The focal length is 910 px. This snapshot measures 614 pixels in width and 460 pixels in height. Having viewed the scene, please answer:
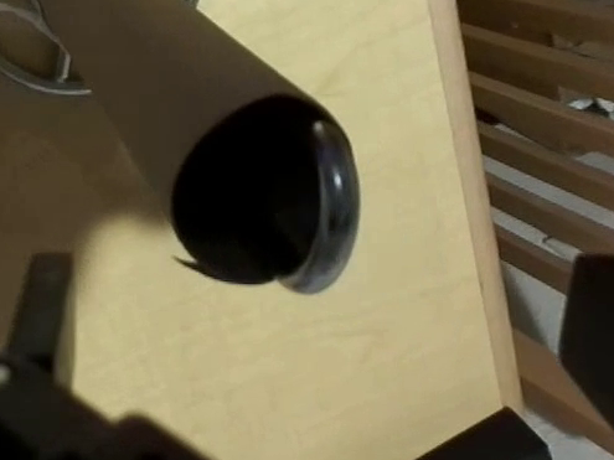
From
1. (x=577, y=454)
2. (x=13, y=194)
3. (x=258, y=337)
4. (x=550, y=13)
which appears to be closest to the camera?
(x=13, y=194)

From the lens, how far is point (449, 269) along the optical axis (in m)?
0.651

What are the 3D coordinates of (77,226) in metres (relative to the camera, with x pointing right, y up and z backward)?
(-0.133, 0.002, -0.517)

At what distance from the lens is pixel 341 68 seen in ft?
1.782

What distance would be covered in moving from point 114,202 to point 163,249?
4.7 centimetres

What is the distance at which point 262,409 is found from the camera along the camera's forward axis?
0.641 metres

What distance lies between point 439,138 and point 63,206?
0.794 ft

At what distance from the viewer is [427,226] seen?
2.051 feet

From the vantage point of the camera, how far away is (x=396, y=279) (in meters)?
0.637

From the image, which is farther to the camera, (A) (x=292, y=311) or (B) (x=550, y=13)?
(B) (x=550, y=13)

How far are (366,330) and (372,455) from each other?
0.116 m

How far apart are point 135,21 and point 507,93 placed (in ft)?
1.721

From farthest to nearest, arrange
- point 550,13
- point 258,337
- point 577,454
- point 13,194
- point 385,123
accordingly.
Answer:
point 577,454
point 550,13
point 258,337
point 385,123
point 13,194

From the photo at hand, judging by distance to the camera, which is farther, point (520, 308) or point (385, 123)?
point (520, 308)

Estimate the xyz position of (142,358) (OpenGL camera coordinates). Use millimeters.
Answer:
(-106, -83, -579)

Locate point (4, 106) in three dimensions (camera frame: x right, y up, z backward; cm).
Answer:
(-16.1, 6.6, -46.6)

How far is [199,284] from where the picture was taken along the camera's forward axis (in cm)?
57.1

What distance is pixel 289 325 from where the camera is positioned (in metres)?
0.618

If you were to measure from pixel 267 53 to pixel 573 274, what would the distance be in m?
0.372

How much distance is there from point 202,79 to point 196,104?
1.2 cm

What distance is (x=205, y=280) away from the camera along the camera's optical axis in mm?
572

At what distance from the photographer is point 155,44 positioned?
0.254 meters

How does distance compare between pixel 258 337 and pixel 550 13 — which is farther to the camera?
pixel 550 13
